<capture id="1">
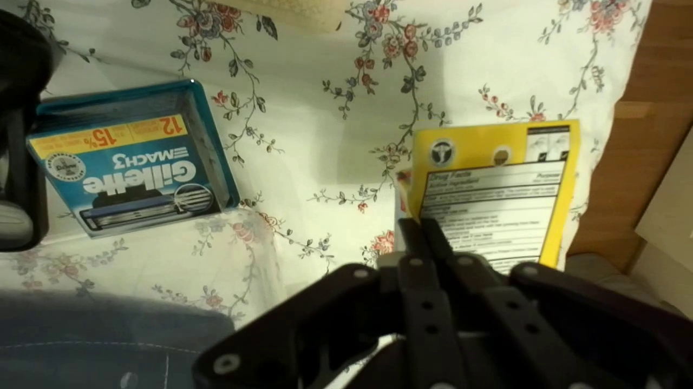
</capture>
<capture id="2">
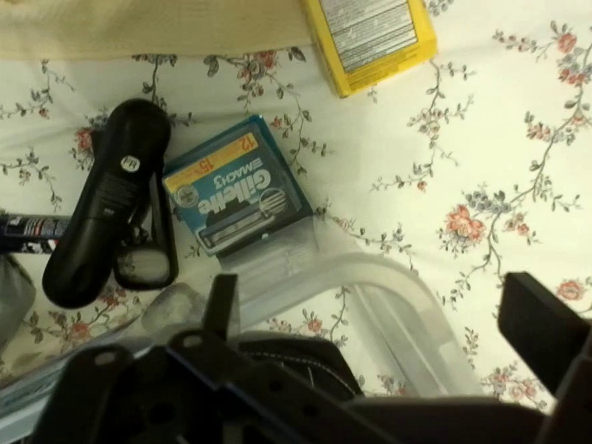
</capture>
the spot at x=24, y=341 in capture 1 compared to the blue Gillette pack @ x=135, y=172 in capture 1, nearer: the blue Gillette pack @ x=135, y=172 in capture 1
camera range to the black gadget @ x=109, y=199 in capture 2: 16 inches
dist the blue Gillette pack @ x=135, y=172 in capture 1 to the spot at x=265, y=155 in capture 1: 3 inches
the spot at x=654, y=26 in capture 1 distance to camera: 47 inches
